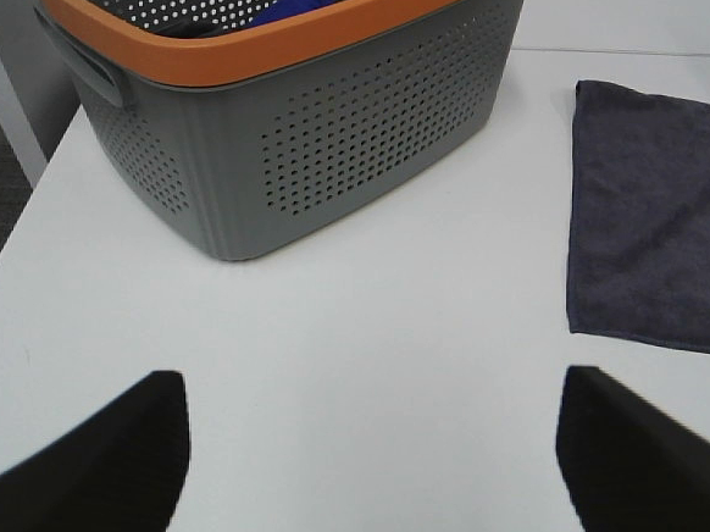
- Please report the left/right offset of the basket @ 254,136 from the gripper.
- 70mm left to line up with the basket.
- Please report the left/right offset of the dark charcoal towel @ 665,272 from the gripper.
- 238mm right to line up with the dark charcoal towel @ 665,272.
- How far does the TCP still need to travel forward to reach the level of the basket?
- Around 280mm forward.
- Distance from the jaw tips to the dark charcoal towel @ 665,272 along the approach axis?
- Roughly 340mm ahead of the tips.
